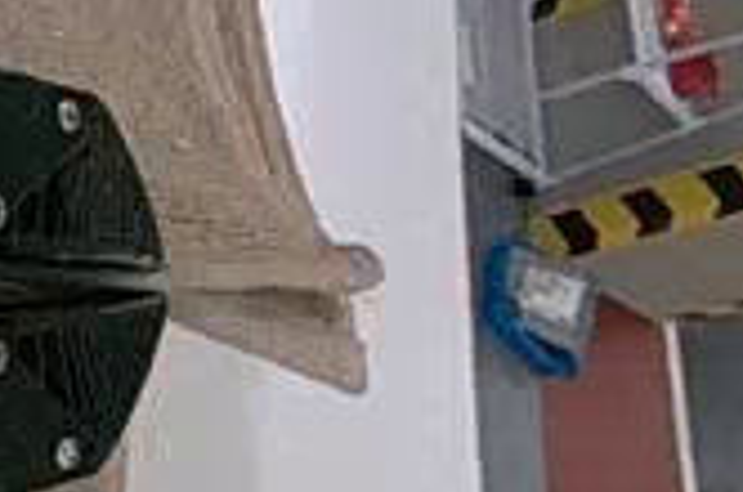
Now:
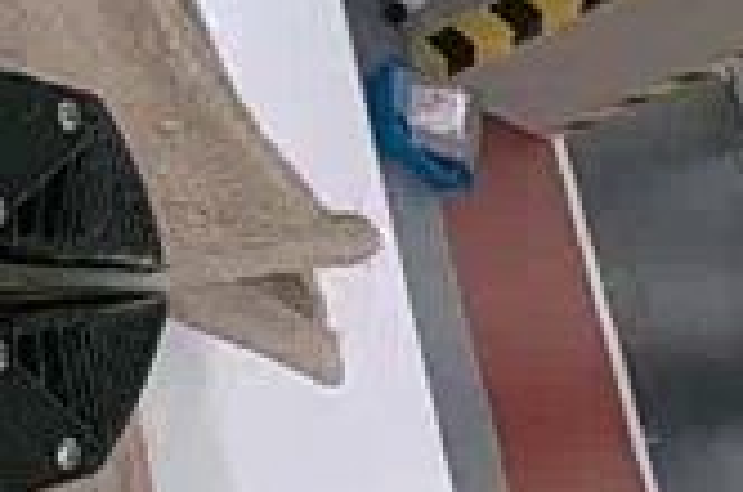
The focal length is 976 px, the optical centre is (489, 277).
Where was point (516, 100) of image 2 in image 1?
[632, 287]
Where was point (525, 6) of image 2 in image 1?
[658, 203]
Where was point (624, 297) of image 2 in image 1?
[715, 491]
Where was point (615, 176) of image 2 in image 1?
[723, 367]
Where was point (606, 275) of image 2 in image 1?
[699, 465]
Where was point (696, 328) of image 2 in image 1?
out of view
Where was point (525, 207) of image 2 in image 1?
[627, 397]
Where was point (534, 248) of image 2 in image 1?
[630, 441]
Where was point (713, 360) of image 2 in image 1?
out of view
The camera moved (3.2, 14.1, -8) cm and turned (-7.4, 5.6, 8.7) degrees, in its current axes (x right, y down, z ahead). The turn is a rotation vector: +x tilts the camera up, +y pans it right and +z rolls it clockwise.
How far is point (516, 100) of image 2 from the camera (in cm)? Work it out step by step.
Match in image 1: (632, 287)
Lens distortion: small
With the camera's turn undone = (632, 287) rotated by (7.4, -5.6, -8.7) degrees = (527, 147)
Shift in y = 147 - 100 = 47 px
Pixels from centre = 147 - 277 = -130 px
Depth = (focal length × move down - pixels from centre × move ahead) / shift = (976 × 14.1 - (-130) × (-8)) / 47 = (13761.6 - 1040) / 47 = 12721.6 / 47 = 270.7 cm
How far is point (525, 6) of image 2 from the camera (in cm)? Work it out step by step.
Match in image 1: (658, 203)
Lens distortion: small
With the camera's turn undone = (658, 203) rotated by (7.4, -5.6, -8.7) degrees = (541, 58)
Shift in y = 58 - 6 = 52 px
Pixels from centre = 58 - 277 = -219 px
Depth = (focal length × move down - pixels from centre × move ahead) / shift = (976 × 14.1 - (-219) × (-8)) / 52 = (13761.6 - 1752) / 52 = 12009.6 / 52 = 231.0 cm
